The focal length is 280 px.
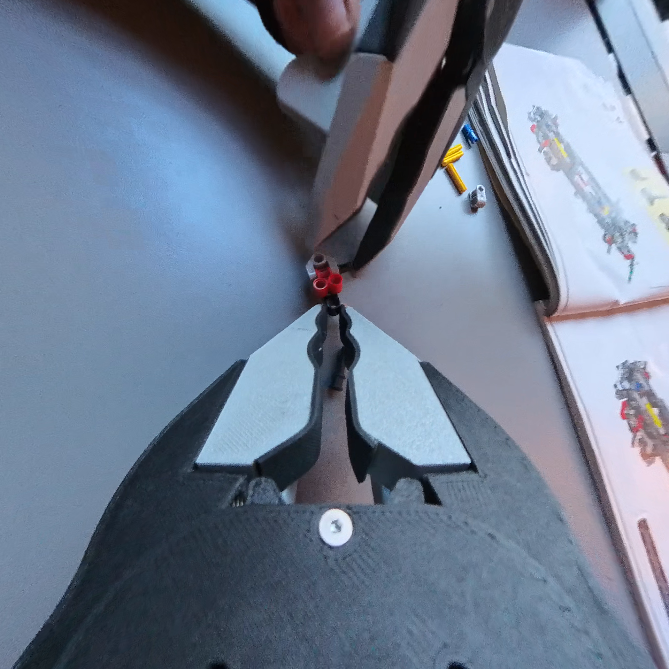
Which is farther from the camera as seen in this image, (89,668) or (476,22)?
(476,22)

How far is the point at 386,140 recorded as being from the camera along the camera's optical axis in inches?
4.16

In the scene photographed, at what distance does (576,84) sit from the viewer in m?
0.286

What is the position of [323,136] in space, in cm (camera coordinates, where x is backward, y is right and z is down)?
(-11.1, -0.4, -7.9)

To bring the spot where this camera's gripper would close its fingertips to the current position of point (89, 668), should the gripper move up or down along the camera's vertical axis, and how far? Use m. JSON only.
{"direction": "down", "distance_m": 0.057}

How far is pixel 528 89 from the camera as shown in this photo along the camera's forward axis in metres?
0.257

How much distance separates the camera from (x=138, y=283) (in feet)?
0.440

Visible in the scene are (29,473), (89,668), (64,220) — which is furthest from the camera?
(64,220)

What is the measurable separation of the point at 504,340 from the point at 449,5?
0.561ft

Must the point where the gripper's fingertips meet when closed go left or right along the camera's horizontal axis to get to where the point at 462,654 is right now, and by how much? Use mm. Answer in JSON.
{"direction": "right", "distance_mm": 17}

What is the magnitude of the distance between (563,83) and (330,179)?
345mm

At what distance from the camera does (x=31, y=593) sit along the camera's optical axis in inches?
4.02

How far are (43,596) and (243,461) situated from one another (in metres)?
0.115

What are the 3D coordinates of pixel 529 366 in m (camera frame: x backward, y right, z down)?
(-0.195, 0.135, 0.022)

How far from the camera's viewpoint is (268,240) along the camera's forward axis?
158 mm

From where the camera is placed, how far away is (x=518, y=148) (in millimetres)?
223

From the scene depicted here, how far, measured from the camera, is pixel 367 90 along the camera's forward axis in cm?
9.2

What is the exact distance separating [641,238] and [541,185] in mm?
105

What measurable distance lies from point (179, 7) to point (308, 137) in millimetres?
106

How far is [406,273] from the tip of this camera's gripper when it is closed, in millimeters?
60

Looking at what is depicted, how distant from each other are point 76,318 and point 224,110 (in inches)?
5.55

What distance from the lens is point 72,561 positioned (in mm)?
107

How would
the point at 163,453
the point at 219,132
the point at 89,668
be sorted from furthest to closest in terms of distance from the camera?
the point at 219,132, the point at 163,453, the point at 89,668

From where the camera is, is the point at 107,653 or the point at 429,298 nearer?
the point at 107,653

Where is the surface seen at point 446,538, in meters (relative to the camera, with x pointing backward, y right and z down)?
(-0.049, 0.019, 0.035)

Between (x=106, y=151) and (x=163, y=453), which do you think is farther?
(x=106, y=151)

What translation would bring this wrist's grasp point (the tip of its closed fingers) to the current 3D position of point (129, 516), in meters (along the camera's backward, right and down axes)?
(0.098, -0.039, 0.049)
